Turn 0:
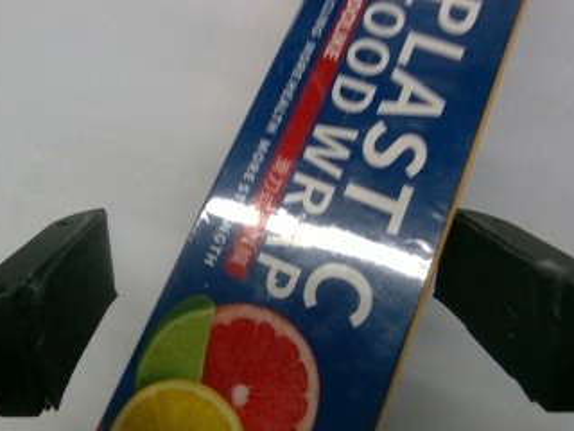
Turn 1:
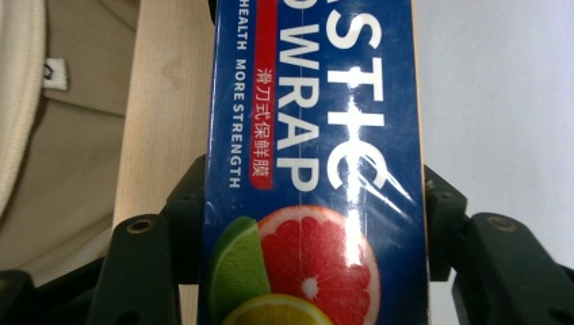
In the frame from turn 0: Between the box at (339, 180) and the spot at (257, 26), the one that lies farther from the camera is the spot at (257, 26).
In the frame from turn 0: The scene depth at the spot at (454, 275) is 8.9 cm.
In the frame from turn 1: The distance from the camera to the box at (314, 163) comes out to 6.8 cm.
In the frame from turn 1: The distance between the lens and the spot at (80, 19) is 17.4 cm.
